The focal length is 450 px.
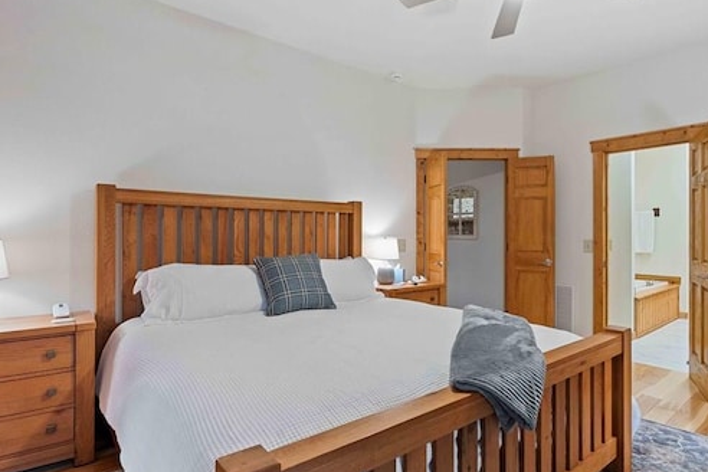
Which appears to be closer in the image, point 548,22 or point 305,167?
point 548,22

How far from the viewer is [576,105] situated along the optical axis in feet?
14.4

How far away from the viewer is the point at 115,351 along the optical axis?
7.72 feet

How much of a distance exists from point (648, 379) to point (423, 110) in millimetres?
3205

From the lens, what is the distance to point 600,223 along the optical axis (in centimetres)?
419

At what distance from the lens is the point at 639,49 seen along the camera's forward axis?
3668 mm

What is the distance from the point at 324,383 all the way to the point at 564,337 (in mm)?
1265

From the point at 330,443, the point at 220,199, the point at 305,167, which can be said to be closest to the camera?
the point at 330,443

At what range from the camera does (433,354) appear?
6.07ft

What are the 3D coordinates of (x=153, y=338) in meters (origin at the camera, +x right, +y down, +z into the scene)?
(-0.95, 0.48, 2.19)

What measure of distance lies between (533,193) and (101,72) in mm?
3922

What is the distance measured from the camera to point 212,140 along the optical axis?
3281 mm

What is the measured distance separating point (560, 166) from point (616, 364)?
2.97 metres

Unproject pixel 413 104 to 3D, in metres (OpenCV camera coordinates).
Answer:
(0.63, -1.39, 4.67)

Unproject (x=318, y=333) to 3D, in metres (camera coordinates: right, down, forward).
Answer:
(-0.17, 0.47, 2.24)

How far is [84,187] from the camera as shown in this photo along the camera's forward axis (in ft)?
9.14

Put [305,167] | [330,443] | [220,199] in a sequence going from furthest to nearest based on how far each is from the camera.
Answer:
1. [305,167]
2. [220,199]
3. [330,443]

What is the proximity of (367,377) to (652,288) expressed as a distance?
5721 millimetres

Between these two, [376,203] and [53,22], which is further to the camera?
[376,203]

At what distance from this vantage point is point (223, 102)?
10.9 ft

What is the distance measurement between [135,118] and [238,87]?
788mm

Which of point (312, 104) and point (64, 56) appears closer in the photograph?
point (64, 56)

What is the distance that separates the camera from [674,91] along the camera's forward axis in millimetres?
3695
